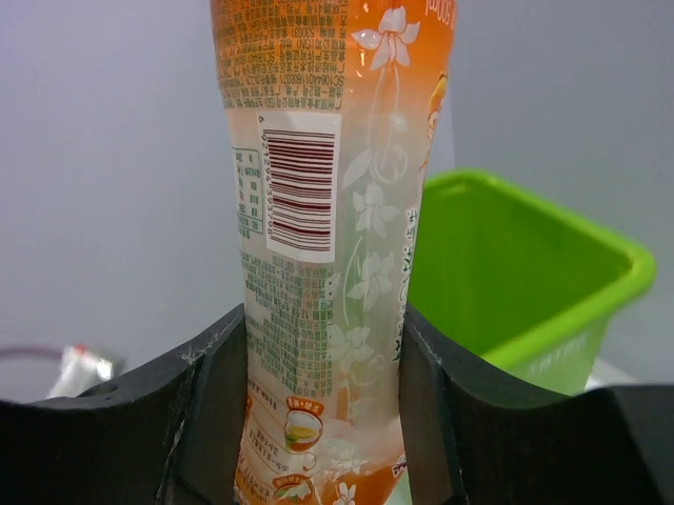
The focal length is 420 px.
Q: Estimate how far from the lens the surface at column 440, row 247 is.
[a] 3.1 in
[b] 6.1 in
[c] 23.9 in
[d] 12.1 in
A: c
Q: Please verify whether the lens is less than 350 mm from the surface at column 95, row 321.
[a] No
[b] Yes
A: a
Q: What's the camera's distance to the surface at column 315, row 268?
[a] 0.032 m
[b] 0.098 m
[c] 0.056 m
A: b
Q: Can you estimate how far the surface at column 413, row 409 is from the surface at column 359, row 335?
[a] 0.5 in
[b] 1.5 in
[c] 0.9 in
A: c
